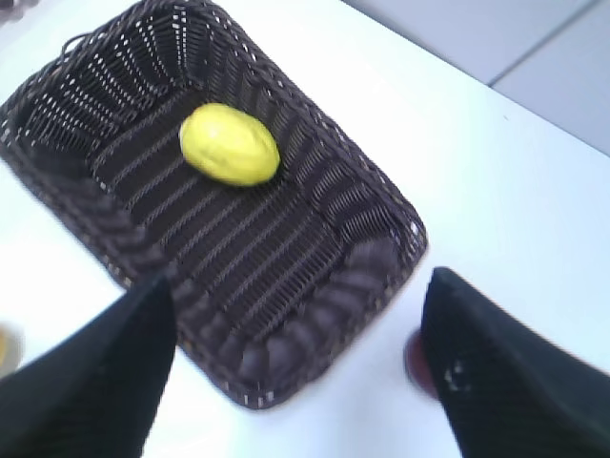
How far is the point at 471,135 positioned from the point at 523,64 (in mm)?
84

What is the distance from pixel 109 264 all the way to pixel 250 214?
135 mm

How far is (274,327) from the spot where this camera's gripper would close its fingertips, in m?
0.308

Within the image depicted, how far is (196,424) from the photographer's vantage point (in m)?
0.394

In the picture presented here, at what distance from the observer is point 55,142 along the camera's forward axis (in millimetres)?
408

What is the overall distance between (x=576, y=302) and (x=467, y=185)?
0.491ft

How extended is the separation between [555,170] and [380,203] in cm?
21.0

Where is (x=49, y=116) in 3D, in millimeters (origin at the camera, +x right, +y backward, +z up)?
(-215, -394, 79)

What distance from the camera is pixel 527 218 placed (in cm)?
45.8

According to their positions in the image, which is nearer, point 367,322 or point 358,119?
point 367,322

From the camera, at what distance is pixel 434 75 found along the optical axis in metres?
0.480

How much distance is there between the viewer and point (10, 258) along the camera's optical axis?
413 mm

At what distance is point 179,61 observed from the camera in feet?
1.486

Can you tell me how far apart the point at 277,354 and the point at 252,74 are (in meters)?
0.237

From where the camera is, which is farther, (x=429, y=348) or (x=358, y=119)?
(x=358, y=119)

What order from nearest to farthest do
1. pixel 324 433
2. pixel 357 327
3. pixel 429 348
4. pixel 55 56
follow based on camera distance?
pixel 429 348
pixel 357 327
pixel 324 433
pixel 55 56

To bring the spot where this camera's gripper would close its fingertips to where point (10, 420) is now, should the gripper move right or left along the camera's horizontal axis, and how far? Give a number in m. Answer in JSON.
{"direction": "left", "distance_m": 0.039}

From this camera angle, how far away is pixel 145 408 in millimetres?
102

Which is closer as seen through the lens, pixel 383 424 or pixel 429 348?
pixel 429 348

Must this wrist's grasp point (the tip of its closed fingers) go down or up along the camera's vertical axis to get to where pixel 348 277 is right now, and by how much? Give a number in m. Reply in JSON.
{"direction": "down", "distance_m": 0.032}

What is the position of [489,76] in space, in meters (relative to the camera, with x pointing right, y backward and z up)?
(0.192, -0.496, 0.142)

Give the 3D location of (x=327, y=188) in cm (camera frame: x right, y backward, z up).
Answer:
(1.8, -41.8, 2.1)

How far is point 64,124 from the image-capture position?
40.8cm

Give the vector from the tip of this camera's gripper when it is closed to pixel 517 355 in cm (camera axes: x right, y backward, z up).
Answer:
(3.6, 4.2, 0.1)

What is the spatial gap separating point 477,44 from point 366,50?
0.111 metres

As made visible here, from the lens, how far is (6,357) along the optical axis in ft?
1.307

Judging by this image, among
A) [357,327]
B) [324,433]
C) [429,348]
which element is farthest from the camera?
[324,433]
